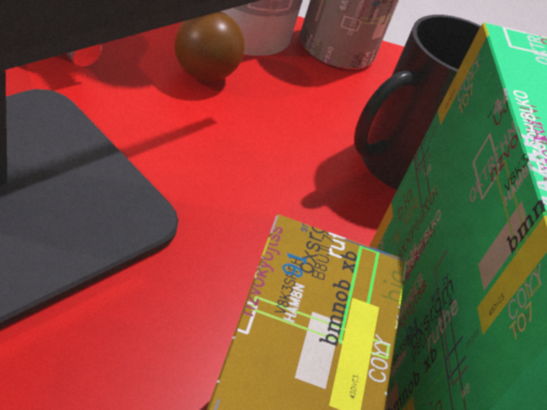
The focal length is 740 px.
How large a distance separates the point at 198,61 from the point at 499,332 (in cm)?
37.9

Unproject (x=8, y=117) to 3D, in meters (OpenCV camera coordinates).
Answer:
(-0.185, -0.061, 0.506)

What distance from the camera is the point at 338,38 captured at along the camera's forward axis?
0.642 m

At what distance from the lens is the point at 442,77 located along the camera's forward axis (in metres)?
0.499

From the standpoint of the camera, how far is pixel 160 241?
0.462 metres

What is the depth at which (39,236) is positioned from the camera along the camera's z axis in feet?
1.447

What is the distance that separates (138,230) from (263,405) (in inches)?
9.69

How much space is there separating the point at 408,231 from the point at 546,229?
130 mm

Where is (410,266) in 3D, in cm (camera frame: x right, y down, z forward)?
(6.5, 2.9, 35.2)

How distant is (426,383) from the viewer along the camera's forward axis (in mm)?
306

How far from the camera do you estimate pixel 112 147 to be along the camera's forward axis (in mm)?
510

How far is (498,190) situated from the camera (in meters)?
0.275

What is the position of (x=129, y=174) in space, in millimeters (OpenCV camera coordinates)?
(-98, -21, 496)

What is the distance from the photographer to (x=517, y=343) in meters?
0.240

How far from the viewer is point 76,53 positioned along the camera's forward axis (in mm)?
542

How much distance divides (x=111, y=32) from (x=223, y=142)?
15.2cm

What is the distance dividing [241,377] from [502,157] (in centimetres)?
12.6

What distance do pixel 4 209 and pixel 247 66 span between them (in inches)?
10.49
